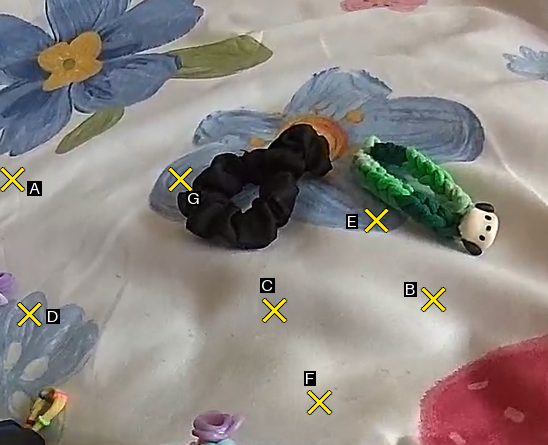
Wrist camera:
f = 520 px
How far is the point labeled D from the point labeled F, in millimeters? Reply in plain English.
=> About 169 mm, straight-line.
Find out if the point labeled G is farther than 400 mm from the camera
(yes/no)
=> no
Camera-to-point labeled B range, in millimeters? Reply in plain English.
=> 192 mm.
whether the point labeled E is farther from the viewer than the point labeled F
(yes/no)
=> yes
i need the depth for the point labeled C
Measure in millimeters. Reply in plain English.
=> 205 mm.
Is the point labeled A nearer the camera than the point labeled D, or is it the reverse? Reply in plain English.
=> The point labeled D sits closer.
